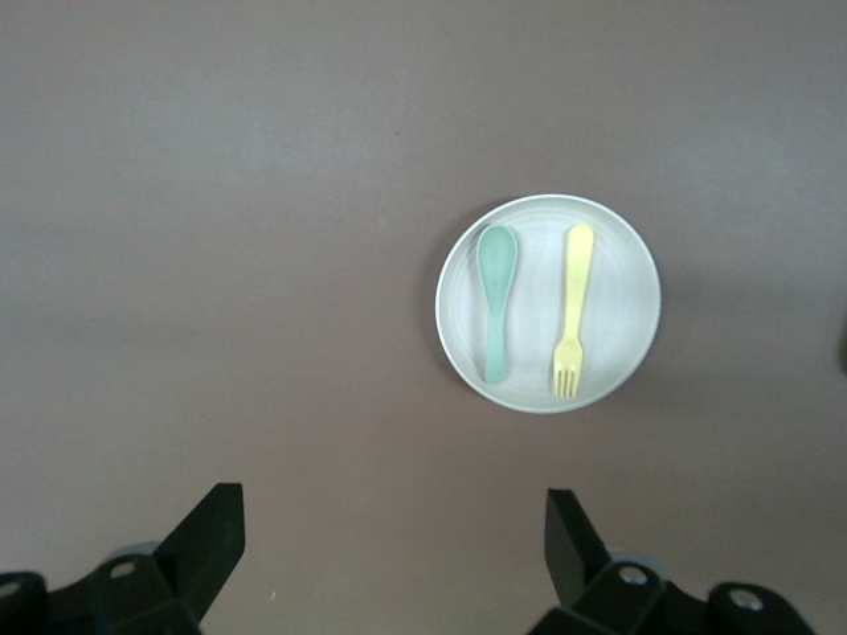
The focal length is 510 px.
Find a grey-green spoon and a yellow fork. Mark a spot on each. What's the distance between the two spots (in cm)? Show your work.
Grey-green spoon: pixel (496, 299), depth ≈ 47.2 cm
Yellow fork: pixel (576, 302), depth ≈ 47.2 cm
Gap across the image ≈ 7.3 cm
Depth gap = 47.2 - 47.2 = 0.0 cm
Distance = sqrt(gap across the image^2 + depth gap^2) = sqrt(7.3^2 + 0.0^2) = 7.3 cm
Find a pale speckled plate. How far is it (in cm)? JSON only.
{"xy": [536, 319], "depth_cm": 48.6}
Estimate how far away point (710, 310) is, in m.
0.48
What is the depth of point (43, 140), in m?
0.47
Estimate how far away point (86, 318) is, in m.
0.51
